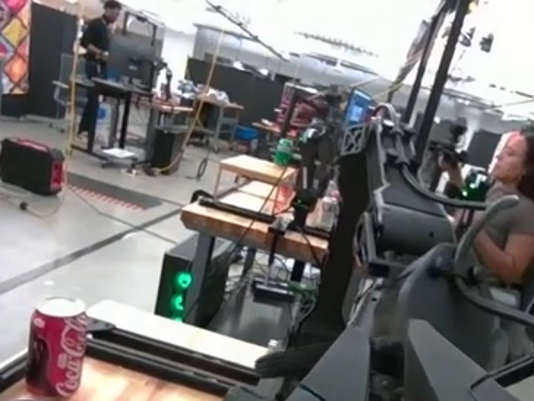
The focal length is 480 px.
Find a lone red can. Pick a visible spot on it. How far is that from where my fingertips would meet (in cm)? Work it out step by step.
Where the fingertips would meet: pixel (368, 350), depth ≈ 11.0 cm
Lone red can: pixel (56, 347), depth ≈ 59.1 cm
Forward = object depth - fingertip depth = 59.1 - 11.0 = 48.1 cm
Right of the fingertips ≈ -34.7 cm
Down from the fingertips ≈ 8.2 cm
Total distance = sqrt(forward^2 + right^2 + down^2) = sqrt(48.1^2 + (-34.7)^2 + 8.2^2) = 59.9 cm
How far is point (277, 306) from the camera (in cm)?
293.8
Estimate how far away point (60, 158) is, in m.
4.18
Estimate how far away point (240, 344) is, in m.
0.87
